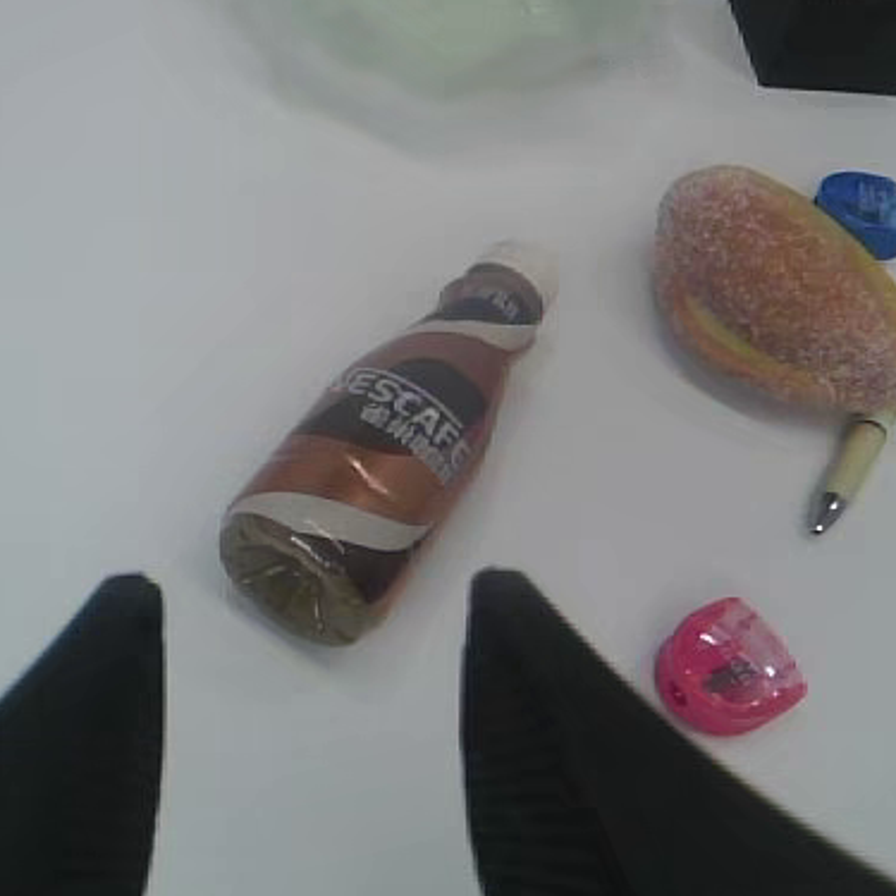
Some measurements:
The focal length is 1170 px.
**Does the coffee bottle at (393, 452) lie closer than 10 centimeters to the tips of the claw?**
no

**Does the end effector need a leftward or rightward shift to align with the bread at (784, 283)?**
right

